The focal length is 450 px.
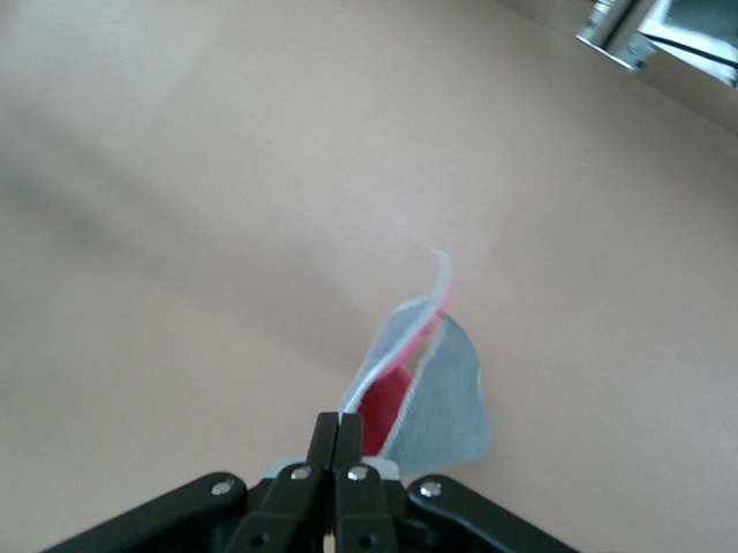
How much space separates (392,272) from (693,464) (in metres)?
0.384

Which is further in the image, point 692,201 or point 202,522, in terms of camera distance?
point 692,201

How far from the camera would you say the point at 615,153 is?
505 mm

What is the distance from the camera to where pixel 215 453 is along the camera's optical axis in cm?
53.3

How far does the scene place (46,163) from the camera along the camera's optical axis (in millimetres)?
591

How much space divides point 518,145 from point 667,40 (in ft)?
0.675

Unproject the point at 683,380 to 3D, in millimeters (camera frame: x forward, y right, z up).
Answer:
(479, 338, -111)

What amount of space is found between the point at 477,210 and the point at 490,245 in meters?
0.044

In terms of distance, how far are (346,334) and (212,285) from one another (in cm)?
17.8

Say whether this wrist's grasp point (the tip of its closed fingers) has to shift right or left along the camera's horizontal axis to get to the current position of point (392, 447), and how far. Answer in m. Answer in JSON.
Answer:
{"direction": "right", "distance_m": 0.022}

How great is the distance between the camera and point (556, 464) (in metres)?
0.488

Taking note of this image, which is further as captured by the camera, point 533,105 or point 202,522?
point 533,105

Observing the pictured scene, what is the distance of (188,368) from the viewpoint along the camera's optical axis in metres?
0.544

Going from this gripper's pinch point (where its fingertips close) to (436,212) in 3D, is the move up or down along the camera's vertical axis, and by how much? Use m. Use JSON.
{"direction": "up", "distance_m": 0.137}

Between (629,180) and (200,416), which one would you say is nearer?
(629,180)

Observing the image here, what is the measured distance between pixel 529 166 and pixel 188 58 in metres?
0.456

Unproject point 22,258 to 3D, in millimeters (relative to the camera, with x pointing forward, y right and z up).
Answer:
(583, -461, 26)

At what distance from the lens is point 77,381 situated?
22.04 inches

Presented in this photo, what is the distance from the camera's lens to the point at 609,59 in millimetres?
514

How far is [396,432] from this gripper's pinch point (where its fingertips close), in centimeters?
8.4

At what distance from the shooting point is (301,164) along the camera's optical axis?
1.799 feet

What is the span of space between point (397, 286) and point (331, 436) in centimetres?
38.7

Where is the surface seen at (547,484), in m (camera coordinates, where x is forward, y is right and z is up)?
(0.488, 0.193, -0.227)

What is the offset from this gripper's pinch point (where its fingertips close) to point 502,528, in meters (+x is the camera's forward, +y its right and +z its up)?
(-0.069, 0.039, 0.006)

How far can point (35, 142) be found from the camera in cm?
59.5
